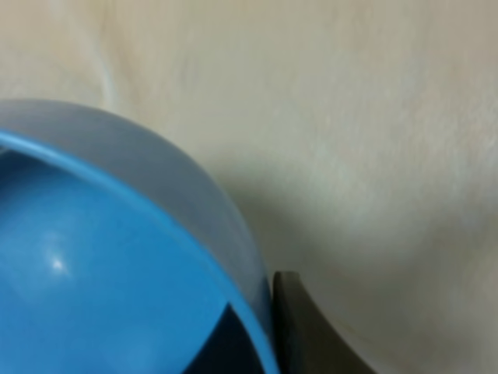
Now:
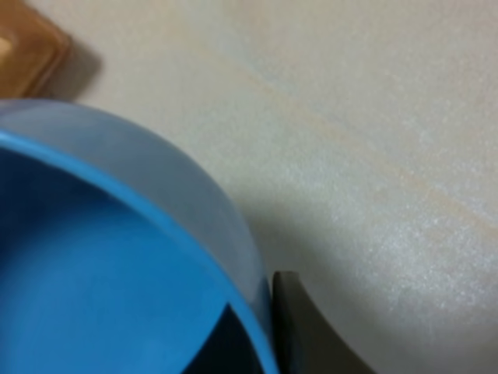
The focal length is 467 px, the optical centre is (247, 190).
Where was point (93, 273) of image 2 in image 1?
out of view
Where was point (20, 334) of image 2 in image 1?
out of view
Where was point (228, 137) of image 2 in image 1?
hidden
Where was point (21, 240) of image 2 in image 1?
out of view
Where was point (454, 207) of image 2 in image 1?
hidden
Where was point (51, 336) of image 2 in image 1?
out of view
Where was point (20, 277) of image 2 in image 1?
out of view
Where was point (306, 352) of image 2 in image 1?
on the gripper
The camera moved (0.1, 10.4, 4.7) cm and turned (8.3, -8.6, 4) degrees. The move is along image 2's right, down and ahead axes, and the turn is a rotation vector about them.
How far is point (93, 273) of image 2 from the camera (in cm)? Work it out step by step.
Same point in image 1: out of view, so can't triangulate
Depth by eye ≈ 14.2 cm
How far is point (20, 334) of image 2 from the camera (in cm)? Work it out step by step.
Same point in image 1: out of view, so can't triangulate
Depth by eye ≈ 14.2 cm
